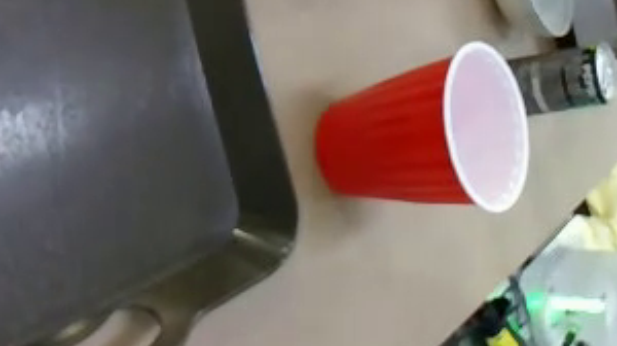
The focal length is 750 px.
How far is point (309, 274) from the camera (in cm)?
43.0
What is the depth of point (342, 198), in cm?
46.8
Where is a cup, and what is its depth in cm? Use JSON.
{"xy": [432, 134], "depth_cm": 39.2}
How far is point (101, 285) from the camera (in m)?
0.31
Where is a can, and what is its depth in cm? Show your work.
Position in the image: (574, 77)
Opposite edges: (560, 49), (570, 108)
Size in pixels = sqrt((570 - 560)^2 + (108 - 49)^2) = 60 px
Actual size ≈ 4.9 cm
Depth = focal length * actual size / size in pixels = 750 * 4.9 / 60 = 61.3 cm
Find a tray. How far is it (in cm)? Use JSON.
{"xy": [9, 130], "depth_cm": 28.5}
